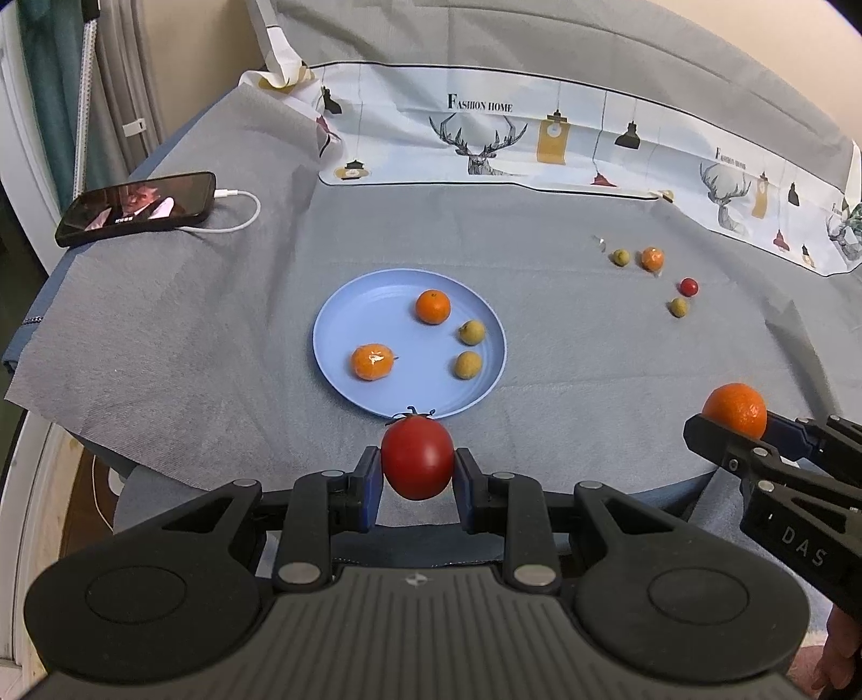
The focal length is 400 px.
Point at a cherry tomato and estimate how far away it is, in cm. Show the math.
Position in the image: (418, 458)
Edge pixels: (381, 453), (453, 453)
Size in pixels = 453 - 381 = 72 px
Actual size ≈ 2.6 cm
Depth = focal length * actual size / size in pixels = 400 * 2.6 / 72 = 14.4 cm
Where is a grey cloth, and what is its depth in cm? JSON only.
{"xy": [566, 350], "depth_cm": 45.0}
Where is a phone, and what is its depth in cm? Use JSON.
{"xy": [135, 208], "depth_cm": 27.4}
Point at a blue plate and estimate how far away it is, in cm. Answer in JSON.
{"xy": [345, 307], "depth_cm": 43.4}
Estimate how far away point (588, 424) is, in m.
0.39
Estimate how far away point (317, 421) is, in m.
0.36
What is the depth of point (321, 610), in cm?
5.0
